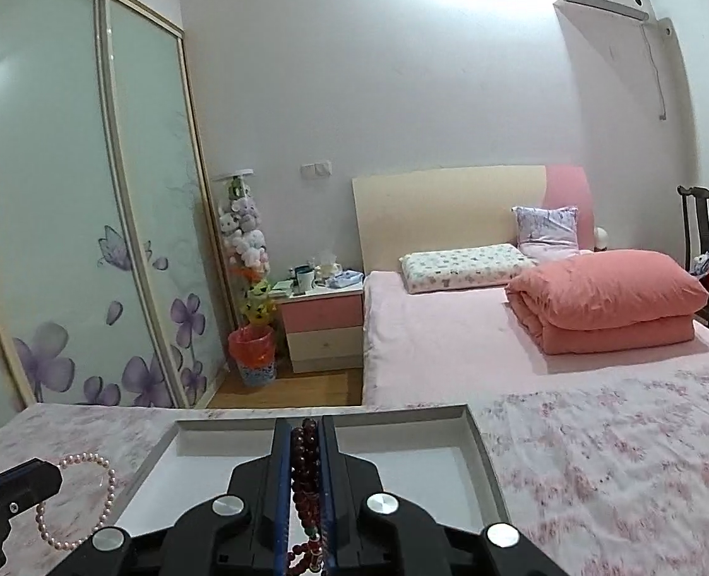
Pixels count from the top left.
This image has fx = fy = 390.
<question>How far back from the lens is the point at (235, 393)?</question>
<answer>204 cm from the camera.</answer>
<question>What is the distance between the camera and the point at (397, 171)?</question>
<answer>222 cm.</answer>
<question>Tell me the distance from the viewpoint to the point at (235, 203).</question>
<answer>I'd estimate 209 cm.</answer>
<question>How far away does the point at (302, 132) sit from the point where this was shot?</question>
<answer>Roughly 218 cm.</answer>
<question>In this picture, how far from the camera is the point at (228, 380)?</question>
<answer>Around 217 cm.</answer>
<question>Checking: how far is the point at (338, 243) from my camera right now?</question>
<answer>Close to 233 cm.</answer>
